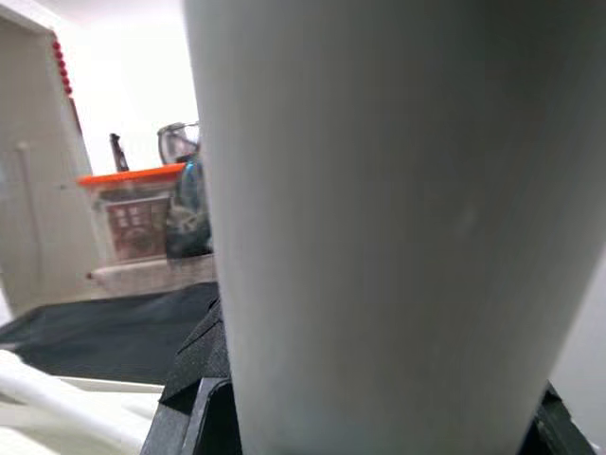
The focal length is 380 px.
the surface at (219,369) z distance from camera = 7 cm
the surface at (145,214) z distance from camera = 105 cm
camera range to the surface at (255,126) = 5 cm
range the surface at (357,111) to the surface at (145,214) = 111 cm
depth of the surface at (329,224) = 5 cm
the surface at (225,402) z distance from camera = 6 cm
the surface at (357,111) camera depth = 4 cm
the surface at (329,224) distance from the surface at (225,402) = 4 cm
